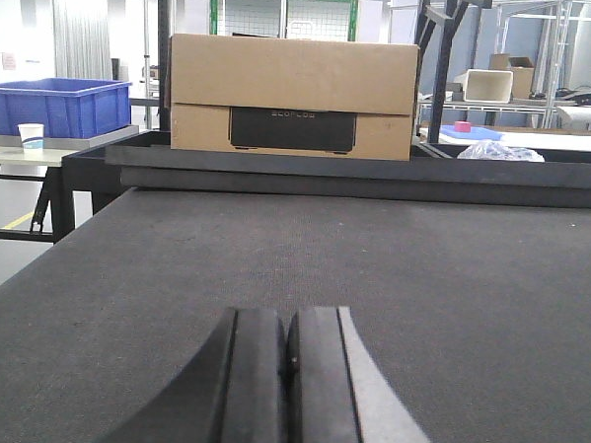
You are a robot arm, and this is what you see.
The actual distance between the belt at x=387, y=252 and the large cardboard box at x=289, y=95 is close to 37.5 centimetres.
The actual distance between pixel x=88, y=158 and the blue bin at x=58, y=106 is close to 44.7 centimetres.
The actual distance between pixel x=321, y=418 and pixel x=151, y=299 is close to 45.2 centimetres.
